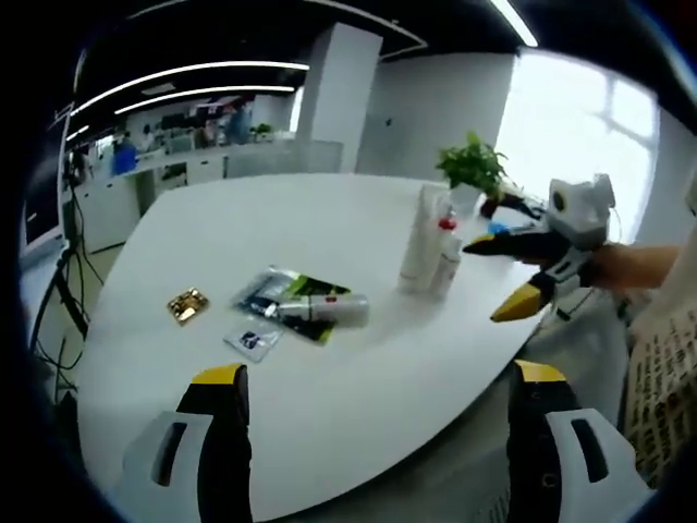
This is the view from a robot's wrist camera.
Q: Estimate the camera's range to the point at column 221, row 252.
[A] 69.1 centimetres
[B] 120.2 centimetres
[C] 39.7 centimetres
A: C
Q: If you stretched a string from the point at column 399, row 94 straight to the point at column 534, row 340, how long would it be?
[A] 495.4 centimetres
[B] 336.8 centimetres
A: B
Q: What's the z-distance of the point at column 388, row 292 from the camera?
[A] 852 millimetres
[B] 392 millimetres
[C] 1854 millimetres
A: B
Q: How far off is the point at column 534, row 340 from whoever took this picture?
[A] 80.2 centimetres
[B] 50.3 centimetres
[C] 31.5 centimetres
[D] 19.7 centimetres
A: C
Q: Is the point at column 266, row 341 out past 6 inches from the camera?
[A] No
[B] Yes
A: B
